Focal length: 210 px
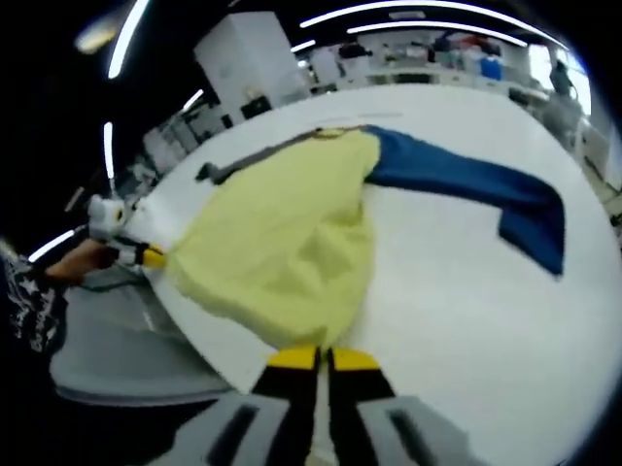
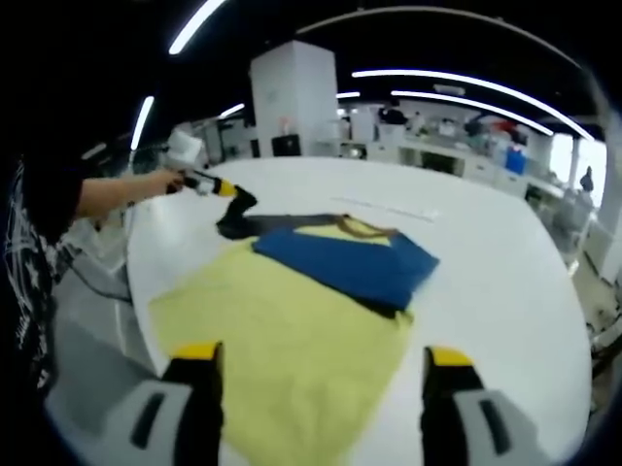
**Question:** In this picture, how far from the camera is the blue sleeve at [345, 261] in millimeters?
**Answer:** It's 326 mm away.

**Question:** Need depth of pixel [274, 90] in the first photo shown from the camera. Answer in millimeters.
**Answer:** It's roughly 2104 mm from the lens.

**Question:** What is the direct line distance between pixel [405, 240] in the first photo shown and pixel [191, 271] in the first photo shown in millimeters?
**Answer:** My estimate is 244 mm.

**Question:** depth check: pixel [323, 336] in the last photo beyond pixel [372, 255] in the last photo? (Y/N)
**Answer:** N

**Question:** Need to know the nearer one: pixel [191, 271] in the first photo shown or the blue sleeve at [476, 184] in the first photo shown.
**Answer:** The blue sleeve at [476, 184] in the first photo shown is closer to the camera.

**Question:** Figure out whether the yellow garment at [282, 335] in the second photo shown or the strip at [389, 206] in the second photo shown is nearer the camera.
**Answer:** It's the yellow garment.

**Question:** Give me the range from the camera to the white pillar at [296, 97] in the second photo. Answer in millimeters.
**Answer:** Looks like 2187 mm.

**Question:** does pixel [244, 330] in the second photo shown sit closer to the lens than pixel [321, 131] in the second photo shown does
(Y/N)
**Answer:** Y

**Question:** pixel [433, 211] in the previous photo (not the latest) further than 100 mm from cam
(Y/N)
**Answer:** Y

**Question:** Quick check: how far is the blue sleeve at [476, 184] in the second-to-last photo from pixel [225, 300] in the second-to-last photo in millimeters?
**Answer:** It comes to 287 mm.

